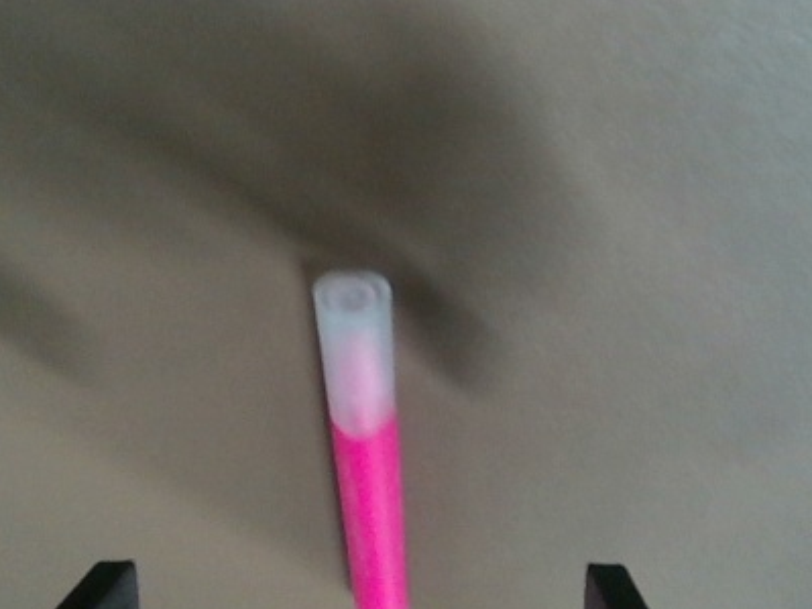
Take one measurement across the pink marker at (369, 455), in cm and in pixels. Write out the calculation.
Physical size ≈ 1.6 cm
Endpoints: (332, 458), (399, 454)
Size in pixels = √((399 − 332)² + (458 − 454)²) = 67 px
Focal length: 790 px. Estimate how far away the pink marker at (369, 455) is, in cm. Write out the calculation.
Depth = focal length × physical size ÷ size in pixels = 790 × 1.6 ÷ 67 = 18.9 cm
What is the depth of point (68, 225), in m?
0.155
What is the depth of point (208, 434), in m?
0.195
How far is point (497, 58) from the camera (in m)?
0.131
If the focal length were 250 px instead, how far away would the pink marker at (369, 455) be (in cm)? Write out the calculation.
Depth = focal length × physical size ÷ size in pixels = 250 × 1.6 ÷ 67 = 6.0 cm
